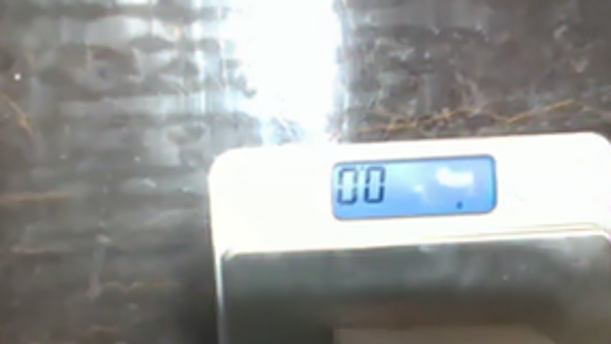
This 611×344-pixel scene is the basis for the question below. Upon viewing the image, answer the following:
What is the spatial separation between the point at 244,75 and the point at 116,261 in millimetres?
60

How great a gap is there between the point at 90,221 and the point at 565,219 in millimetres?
126

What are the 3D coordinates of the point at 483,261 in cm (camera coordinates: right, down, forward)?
(4.7, 2.4, 25.3)

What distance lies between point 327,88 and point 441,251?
52 millimetres

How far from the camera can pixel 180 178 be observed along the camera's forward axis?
10.11 inches

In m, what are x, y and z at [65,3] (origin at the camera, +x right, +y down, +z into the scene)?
(-0.062, -0.043, 0.256)

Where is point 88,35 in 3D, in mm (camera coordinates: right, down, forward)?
(-56, -35, 256)

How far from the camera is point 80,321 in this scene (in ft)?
0.840

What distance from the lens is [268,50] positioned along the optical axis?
25.8 centimetres

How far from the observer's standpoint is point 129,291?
257 mm

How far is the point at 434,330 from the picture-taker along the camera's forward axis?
24.7 cm

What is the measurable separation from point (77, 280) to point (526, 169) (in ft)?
0.402

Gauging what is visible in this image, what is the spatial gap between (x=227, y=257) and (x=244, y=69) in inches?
1.97

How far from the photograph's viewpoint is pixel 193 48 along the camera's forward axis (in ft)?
0.844

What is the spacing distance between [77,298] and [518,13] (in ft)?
0.457

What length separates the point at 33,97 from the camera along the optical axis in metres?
0.255

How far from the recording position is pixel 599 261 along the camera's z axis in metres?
0.256

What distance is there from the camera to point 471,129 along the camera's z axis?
0.261 meters
